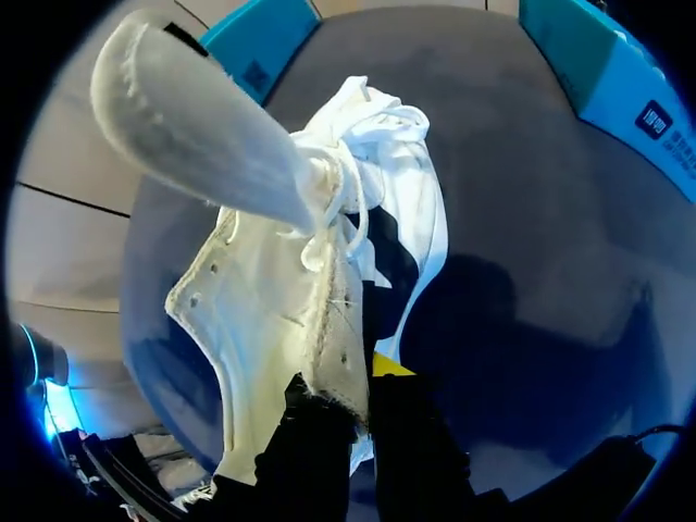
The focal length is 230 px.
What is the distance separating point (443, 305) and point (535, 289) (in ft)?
0.246

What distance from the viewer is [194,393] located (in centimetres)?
23.3

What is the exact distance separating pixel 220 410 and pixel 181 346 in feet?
0.377

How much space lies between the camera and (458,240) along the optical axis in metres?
0.158

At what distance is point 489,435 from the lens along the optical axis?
0.422 ft

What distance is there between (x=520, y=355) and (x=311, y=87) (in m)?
0.363

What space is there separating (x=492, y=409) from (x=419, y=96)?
0.292 m

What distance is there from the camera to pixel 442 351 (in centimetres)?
15.2

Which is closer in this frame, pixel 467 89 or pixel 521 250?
pixel 521 250

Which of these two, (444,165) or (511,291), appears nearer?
(511,291)

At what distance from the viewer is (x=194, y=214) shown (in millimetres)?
261

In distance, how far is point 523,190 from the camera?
5.69 inches

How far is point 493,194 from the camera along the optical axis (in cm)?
15.2

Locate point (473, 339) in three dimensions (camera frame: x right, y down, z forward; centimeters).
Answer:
(8.0, 5.2, 14.6)

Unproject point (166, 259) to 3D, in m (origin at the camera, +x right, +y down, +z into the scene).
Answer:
(-0.330, -0.014, 0.279)

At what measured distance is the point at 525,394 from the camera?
0.413ft

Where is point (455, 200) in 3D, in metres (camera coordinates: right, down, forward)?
(0.071, -0.052, 0.161)

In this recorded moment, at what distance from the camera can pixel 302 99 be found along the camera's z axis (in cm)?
22.4

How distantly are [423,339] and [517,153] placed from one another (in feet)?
0.577

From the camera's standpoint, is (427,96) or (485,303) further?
(427,96)

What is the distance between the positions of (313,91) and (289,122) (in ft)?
0.177
